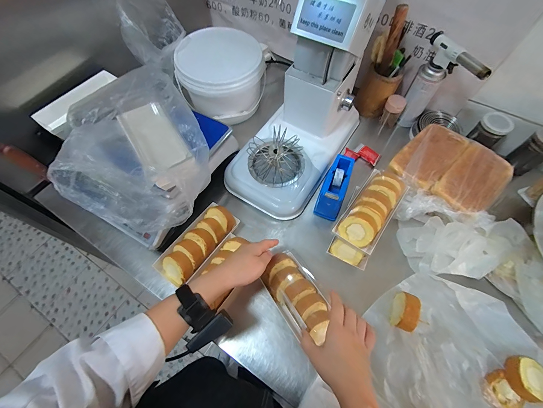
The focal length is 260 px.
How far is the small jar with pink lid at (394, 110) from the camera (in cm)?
74.1
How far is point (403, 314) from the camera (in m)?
0.48
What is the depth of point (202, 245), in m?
0.55
